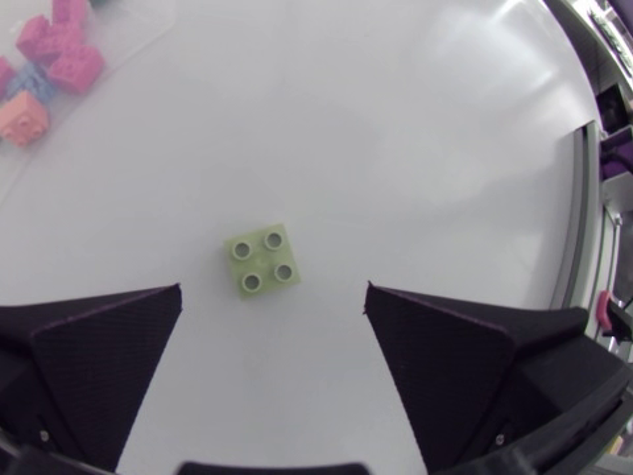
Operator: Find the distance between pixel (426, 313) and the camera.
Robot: ~0.074 metres
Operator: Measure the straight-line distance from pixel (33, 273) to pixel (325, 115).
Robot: ~0.221 metres
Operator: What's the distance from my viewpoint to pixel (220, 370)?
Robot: ~0.150 metres
